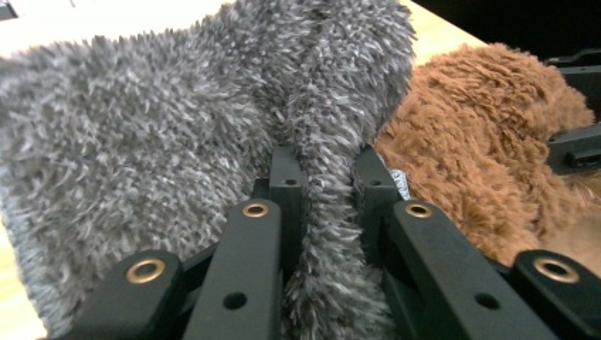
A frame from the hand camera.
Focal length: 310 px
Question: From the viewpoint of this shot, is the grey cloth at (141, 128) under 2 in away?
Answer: no

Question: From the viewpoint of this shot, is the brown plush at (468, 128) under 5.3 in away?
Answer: no

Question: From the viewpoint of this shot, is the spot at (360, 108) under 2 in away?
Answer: no

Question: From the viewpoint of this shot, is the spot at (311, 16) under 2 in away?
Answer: no

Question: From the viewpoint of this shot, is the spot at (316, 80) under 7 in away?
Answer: yes

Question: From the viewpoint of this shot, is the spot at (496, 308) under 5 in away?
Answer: yes

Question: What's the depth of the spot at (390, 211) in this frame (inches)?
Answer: 3.2 in

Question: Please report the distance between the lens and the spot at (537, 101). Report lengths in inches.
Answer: 7.0 in

